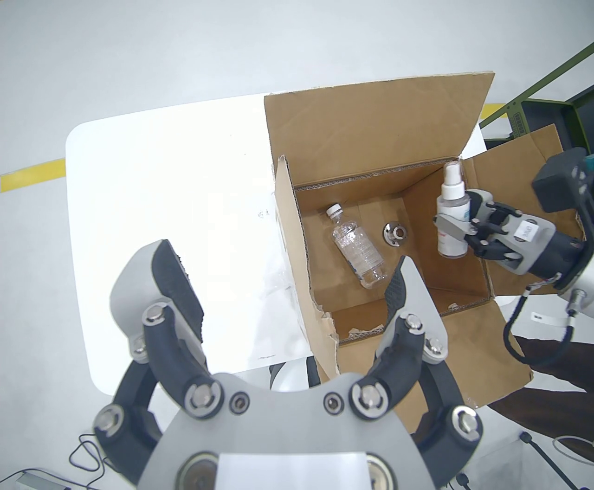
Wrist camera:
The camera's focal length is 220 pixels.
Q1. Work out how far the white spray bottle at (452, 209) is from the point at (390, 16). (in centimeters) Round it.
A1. Estimated: 173 cm.

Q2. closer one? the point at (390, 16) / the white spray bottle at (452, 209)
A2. The white spray bottle at (452, 209) is closer.

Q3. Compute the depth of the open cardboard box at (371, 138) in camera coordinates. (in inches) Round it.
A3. It's about 12 in away.

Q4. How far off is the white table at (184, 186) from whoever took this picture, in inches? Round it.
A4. The camera is 19 in from the white table at (184, 186).

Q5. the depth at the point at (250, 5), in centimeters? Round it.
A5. The depth is 120 cm.

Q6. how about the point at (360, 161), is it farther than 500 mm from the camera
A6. No

